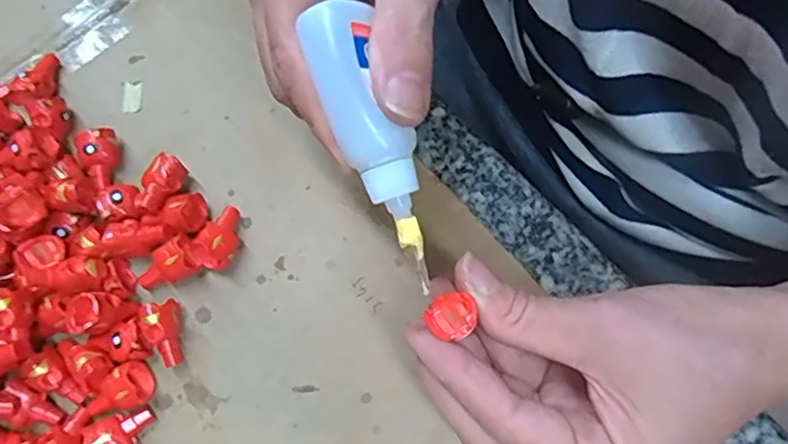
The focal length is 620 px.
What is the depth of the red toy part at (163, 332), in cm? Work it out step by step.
Endpoints: (157, 303), (168, 367)
Actual span ≈ 2.6 cm
Apparent span = √((168 - 157)² + (367 - 303)²) = 65 px
Distance = focal length · actual span / apparent span = 620 · 2.6 / 65 = 24.8 cm
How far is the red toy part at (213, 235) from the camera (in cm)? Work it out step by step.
Endpoints: (240, 214), (195, 261)
Actual span ≈ 2.7 cm
Apparent span = √((240 - 195)² + (261 - 214)²) = 65 px
Distance = focal length · actual span / apparent span = 620 · 2.7 / 65 = 25.8 cm
